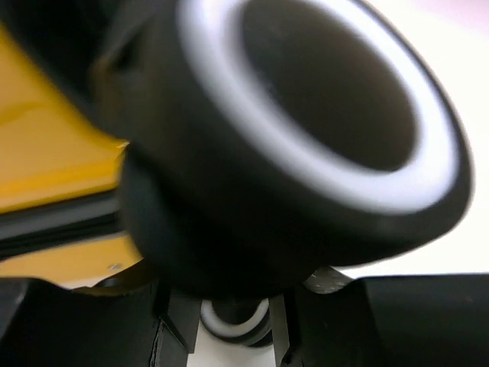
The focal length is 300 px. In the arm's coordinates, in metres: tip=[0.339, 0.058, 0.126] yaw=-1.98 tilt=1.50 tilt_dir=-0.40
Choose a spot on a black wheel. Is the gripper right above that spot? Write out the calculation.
Black wheel: pixel (240, 323)
Going straight down, the gripper lands at: (262, 272)
Gap right in the picture ≈ -0.016 m
Gap up in the picture ≈ -0.034 m
Picture right, in the arm's axes = (cos(yaw), sin(yaw)) = (cos(-1.98), sin(-1.98)) = (-0.398, -0.917)
Picture up, in the arm's axes = (-sin(yaw), cos(yaw)) = (0.917, -0.398)
Move = gap right * picture right + gap up * picture up = -0.016 * (-0.398, -0.917) + (-0.034) * (0.917, -0.398) = (-0.025, 0.028) m
New position = tip + move = (0.339, 0.058) + (-0.025, 0.028) = (0.314, 0.086) m
Length of the move = sqrt((-0.025)^2 + 0.028^2) = 0.038 m
Lined up (within 0.02 m)? 0.038 >= 0.02, so no
